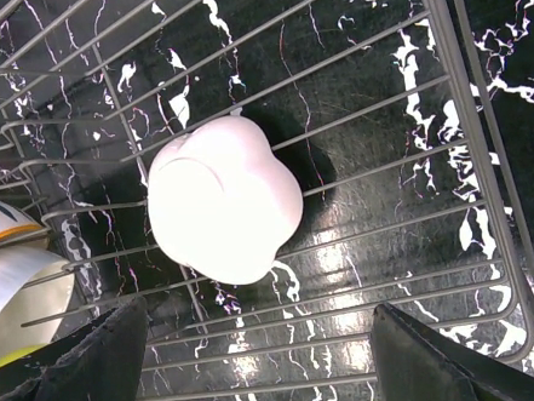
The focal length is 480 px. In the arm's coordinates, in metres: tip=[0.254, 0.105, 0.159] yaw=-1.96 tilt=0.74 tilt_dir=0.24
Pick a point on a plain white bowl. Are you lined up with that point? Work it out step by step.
Plain white bowl: pixel (224, 202)
Spot straight below the gripper: (377, 218)
Gap right in the image ~ -0.063 m
Gap up in the image ~ 0.015 m
Image right, in the arm's axes = (cos(yaw), sin(yaw)) = (cos(-1.96), sin(-1.96)) = (-0.379, -0.925)
Image up, in the arm's axes = (-sin(yaw), cos(yaw)) = (0.925, -0.379)
Move = gap right * image right + gap up * image up = -0.063 * (-0.379, -0.925) + 0.015 * (0.925, -0.379) = (0.038, 0.053) m
Goal = tip + move = (0.254, 0.105) + (0.038, 0.053) = (0.292, 0.158) m
Length of the move = sqrt(0.038**2 + 0.053**2) = 0.065 m
Lined up (within 0.02 m)? 0.065 >= 0.02, so no
